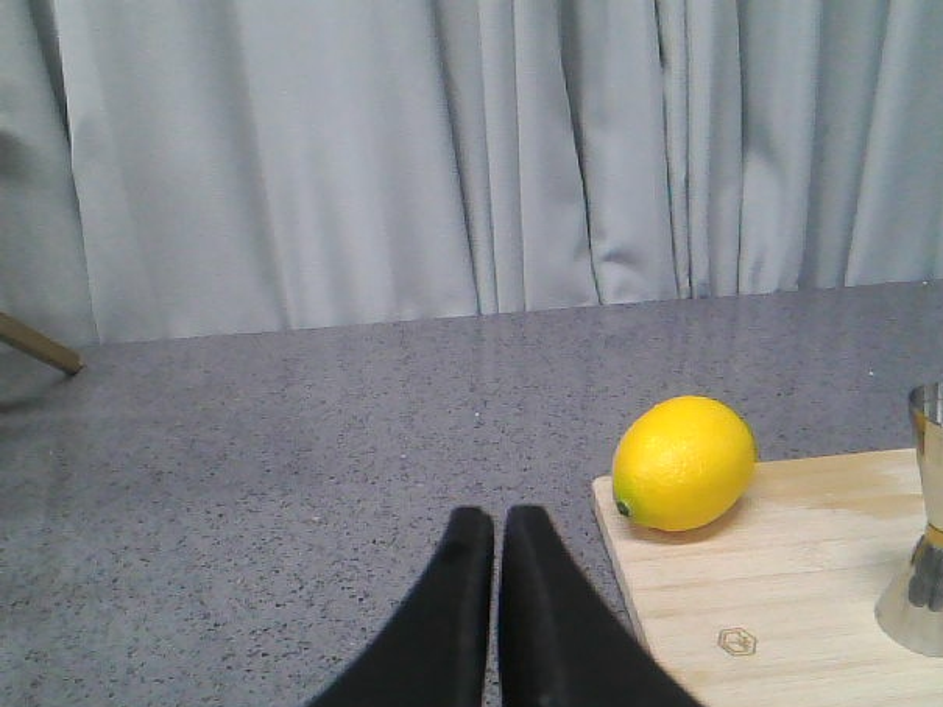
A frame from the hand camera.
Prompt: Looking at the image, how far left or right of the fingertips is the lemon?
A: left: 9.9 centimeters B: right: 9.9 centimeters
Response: B

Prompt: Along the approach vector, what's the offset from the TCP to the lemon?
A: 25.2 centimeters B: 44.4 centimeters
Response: A

